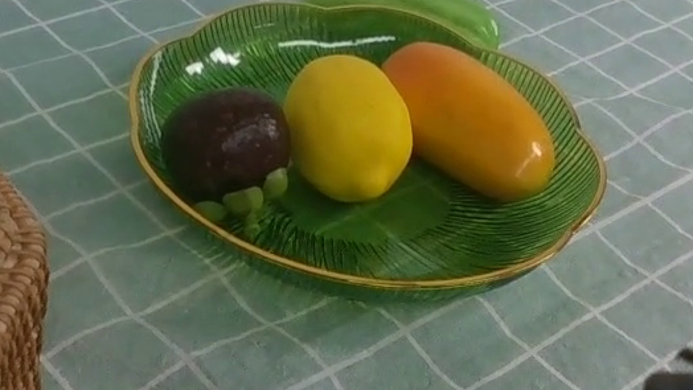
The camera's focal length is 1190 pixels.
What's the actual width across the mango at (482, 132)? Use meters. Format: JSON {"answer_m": 0.057}
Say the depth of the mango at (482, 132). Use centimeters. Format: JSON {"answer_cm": 59.9}
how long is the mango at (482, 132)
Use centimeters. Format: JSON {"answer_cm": 10.5}
